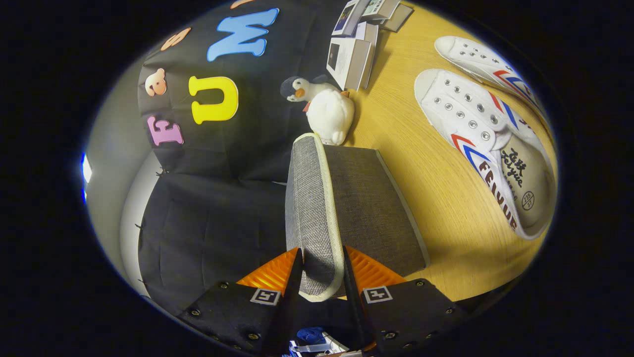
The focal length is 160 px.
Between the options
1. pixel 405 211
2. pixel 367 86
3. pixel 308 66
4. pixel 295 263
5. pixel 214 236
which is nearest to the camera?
pixel 295 263

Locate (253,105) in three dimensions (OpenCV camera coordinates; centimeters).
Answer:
(-32.7, -43.9, 65.4)

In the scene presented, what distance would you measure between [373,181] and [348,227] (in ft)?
0.33

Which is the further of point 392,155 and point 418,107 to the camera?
point 392,155

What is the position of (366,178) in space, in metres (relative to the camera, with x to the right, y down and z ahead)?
(0.068, -0.011, 0.239)

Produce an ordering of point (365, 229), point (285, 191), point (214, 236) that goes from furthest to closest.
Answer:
point (285, 191), point (214, 236), point (365, 229)

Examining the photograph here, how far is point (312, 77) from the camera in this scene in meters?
0.57

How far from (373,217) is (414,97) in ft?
0.76

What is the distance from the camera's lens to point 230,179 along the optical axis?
3.313ft

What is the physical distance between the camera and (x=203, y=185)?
91.5 centimetres

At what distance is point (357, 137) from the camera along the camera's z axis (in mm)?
404

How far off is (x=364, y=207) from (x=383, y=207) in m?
0.03

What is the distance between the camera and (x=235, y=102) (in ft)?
2.01

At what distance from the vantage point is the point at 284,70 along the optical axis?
51.9 centimetres

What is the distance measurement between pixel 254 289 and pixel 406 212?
0.741ft

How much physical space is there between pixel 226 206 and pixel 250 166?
0.33m

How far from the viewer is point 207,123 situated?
676mm

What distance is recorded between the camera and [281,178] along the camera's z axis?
1.09 m

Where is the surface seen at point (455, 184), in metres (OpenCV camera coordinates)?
(0.169, -0.001, 0.154)

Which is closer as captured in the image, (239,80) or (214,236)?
(239,80)

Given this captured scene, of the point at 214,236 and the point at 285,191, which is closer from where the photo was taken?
the point at 214,236

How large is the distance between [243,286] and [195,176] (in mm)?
1241

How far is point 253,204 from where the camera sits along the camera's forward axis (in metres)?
0.96
